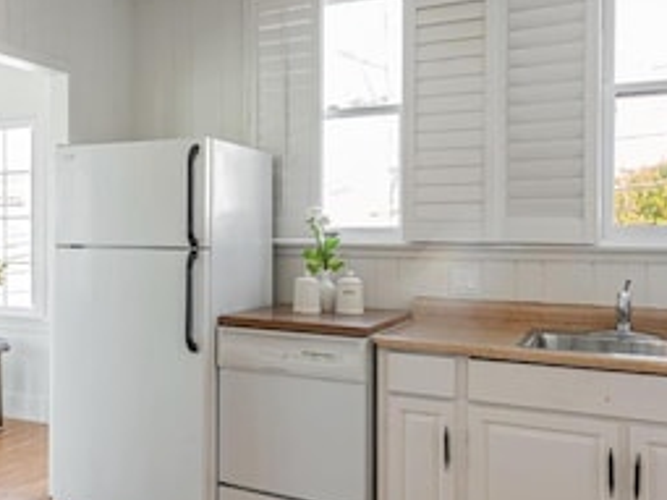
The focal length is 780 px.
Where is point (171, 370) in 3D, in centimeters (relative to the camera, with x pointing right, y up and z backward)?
(-69, -50, -321)

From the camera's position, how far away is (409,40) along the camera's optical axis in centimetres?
360

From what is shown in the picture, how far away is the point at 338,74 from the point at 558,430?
1918 mm

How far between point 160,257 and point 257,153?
75 centimetres

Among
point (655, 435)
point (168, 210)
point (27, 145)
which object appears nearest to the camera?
point (655, 435)

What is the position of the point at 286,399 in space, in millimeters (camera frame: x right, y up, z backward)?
(-201, -593, -3131)

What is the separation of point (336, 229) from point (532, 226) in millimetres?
882

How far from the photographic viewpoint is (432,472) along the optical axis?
293 cm

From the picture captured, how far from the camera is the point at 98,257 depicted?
332 centimetres

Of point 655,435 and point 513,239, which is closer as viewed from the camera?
point 655,435

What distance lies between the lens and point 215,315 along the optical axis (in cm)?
324

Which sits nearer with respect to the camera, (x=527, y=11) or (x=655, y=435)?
(x=655, y=435)

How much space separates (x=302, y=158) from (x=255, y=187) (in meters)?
0.32

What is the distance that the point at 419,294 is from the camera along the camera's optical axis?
366cm

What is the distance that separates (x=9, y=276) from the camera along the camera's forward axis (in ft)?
16.7

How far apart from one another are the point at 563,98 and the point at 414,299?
104cm

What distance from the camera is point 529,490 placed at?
9.20 feet

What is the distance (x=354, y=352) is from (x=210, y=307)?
0.63 meters

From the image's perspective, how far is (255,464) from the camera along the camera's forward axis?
319cm

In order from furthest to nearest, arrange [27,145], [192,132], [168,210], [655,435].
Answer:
[27,145] > [192,132] > [168,210] > [655,435]

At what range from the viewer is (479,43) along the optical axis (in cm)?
347

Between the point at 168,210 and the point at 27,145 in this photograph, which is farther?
the point at 27,145

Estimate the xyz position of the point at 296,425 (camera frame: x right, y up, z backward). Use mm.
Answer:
(-159, -691, -3113)
